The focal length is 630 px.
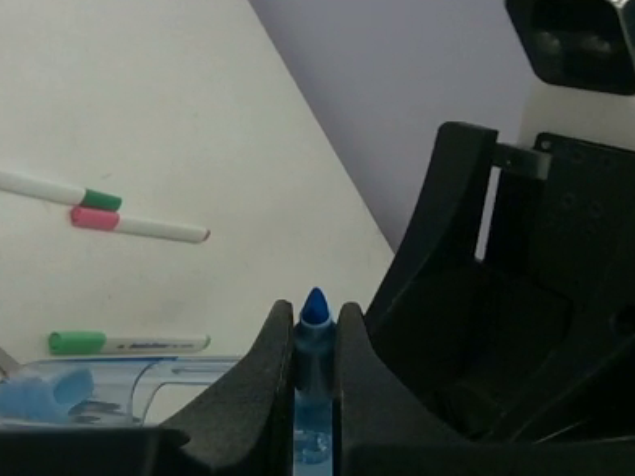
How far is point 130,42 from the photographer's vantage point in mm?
550

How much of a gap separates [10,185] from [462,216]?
285 mm

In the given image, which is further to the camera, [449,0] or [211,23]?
[449,0]

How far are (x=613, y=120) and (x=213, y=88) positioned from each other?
489 mm

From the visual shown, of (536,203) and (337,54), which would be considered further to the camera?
(337,54)

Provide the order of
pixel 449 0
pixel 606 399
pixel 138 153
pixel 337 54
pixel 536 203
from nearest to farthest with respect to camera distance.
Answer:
pixel 606 399 < pixel 536 203 < pixel 138 153 < pixel 449 0 < pixel 337 54

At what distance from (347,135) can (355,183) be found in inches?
2.63

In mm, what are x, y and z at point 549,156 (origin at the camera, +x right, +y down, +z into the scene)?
(79, -28, 211)

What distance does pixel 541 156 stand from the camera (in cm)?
21.3

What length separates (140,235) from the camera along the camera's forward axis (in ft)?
1.504

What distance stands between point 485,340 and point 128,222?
0.291 metres

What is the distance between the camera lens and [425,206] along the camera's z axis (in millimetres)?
222

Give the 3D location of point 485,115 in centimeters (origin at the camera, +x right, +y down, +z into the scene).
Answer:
(21.0, -15.3, 77.9)

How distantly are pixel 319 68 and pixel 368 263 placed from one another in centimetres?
27.0

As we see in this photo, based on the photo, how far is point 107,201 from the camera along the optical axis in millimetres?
433

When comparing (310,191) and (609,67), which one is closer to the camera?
(609,67)

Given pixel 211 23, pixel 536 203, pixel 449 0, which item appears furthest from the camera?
pixel 449 0

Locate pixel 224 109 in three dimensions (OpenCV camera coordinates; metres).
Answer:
(-0.092, -0.128, 0.634)

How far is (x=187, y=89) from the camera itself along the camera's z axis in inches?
23.31

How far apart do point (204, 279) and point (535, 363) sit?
32.4 cm

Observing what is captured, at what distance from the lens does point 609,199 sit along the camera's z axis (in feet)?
0.621

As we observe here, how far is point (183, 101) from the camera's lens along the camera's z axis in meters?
0.579

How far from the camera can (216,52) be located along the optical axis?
0.668 metres
